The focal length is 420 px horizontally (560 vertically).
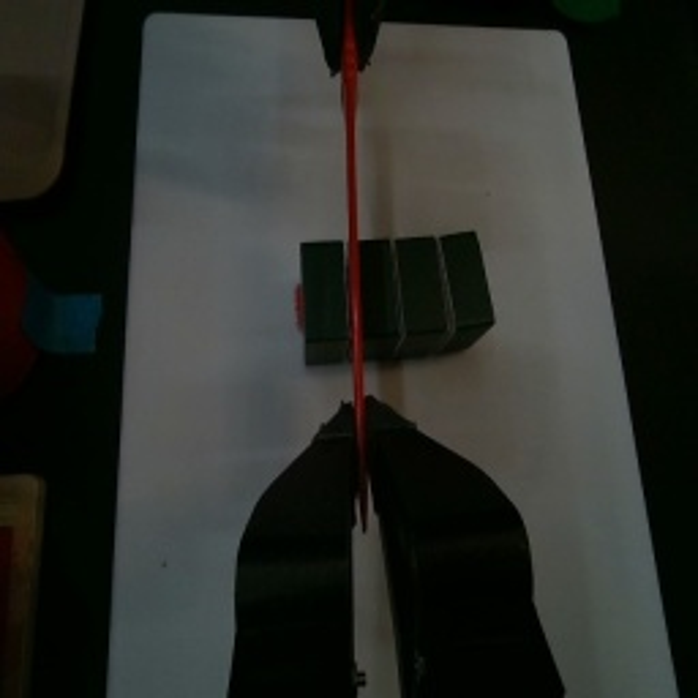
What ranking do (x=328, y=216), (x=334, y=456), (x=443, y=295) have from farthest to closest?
1. (x=328, y=216)
2. (x=443, y=295)
3. (x=334, y=456)

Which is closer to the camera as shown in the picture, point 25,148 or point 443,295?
point 443,295

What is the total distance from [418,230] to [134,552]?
0.546 feet

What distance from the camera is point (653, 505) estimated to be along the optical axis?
18.5 cm

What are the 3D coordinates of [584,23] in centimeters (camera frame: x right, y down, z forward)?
(14.2, -14.9, 25.2)

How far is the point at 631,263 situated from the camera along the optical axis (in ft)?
0.70

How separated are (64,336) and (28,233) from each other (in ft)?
0.15

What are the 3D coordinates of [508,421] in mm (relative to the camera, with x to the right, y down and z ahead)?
(71, 24, 190)

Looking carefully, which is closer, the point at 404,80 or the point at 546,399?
the point at 546,399

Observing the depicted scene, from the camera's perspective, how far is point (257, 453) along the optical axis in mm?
180

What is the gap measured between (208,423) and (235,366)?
22 mm

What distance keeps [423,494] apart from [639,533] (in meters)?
0.15

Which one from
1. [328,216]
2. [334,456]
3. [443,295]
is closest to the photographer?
[334,456]

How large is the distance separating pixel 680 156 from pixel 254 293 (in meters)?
0.24

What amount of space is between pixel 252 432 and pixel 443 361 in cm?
8.9

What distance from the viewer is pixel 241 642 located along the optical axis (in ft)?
0.23

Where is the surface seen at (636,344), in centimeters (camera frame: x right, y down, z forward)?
(13.9, -0.2, 20.2)

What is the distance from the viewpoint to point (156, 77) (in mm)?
225

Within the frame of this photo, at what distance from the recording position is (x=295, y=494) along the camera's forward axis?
85 millimetres

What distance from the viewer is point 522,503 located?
0.18 metres

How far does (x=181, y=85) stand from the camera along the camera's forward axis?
0.735 ft

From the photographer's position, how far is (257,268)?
20.1 centimetres

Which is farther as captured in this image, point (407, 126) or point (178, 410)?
point (407, 126)
